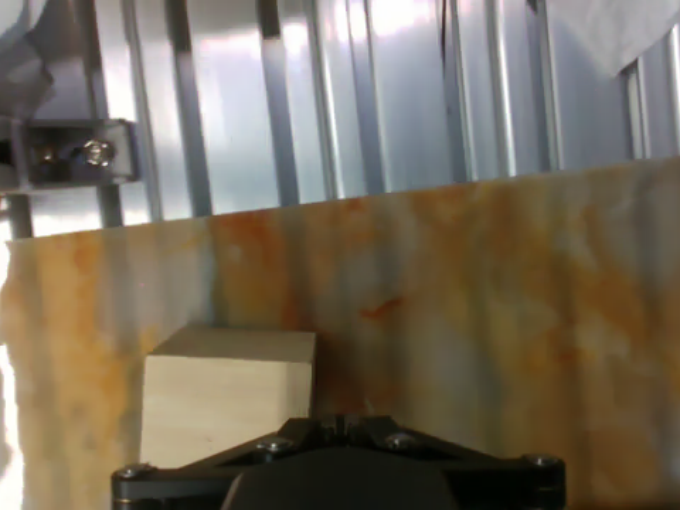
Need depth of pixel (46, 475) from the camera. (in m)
0.297 metres
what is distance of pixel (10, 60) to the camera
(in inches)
10.9 inches
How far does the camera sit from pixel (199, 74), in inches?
11.4 inches
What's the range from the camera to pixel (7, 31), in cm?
27.5 centimetres
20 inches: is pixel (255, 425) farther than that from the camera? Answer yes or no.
no
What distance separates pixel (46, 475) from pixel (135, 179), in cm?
14.1 centimetres
